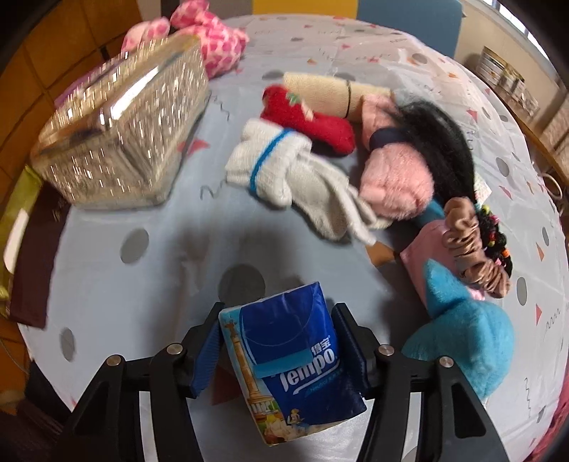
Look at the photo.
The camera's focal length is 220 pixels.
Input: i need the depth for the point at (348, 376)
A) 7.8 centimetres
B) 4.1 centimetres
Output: A)
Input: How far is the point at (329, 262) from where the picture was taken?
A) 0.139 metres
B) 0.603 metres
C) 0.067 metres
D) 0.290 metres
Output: A)
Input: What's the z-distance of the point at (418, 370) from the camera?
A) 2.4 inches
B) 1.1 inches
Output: A)
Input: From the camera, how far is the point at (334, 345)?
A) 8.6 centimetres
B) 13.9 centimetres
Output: A)
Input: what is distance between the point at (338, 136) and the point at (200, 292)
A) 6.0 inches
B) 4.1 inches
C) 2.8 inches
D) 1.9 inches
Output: A)
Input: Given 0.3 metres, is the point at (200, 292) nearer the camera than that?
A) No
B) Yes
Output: B)
